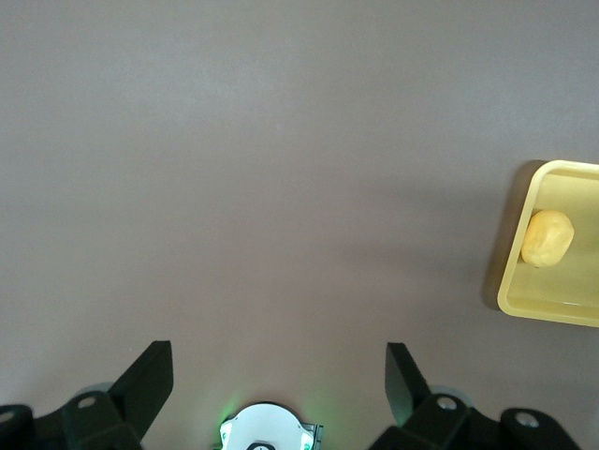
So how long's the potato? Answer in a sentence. Physically, the potato is about 9.0 centimetres in length.
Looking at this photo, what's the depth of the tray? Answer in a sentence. The scene depth at the tray is 60.4 centimetres.
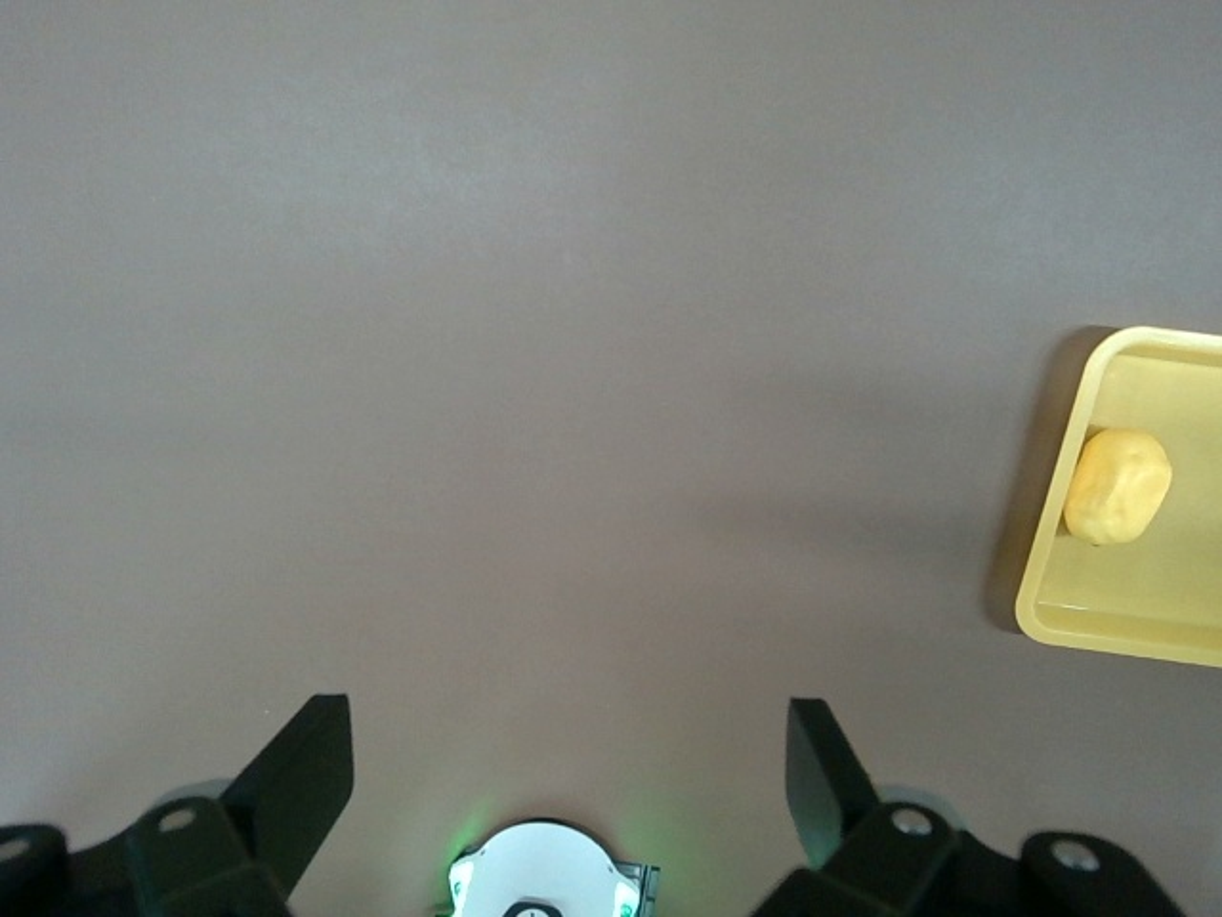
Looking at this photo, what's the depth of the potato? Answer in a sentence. The scene depth at the potato is 54.1 centimetres.
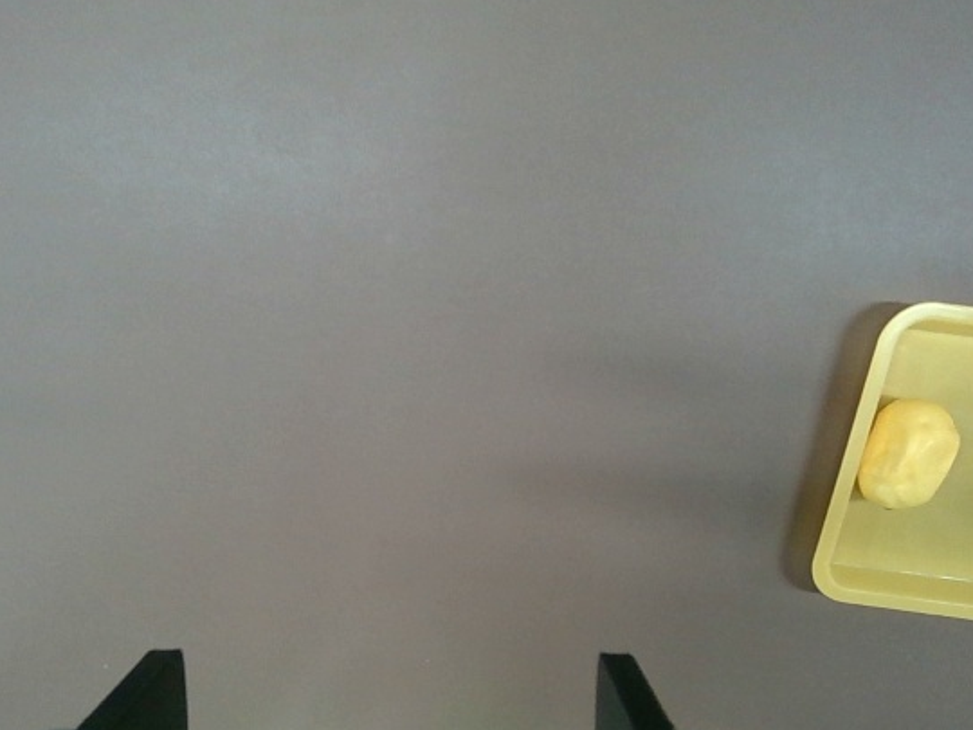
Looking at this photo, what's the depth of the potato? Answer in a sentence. The scene depth at the potato is 54.2 centimetres.
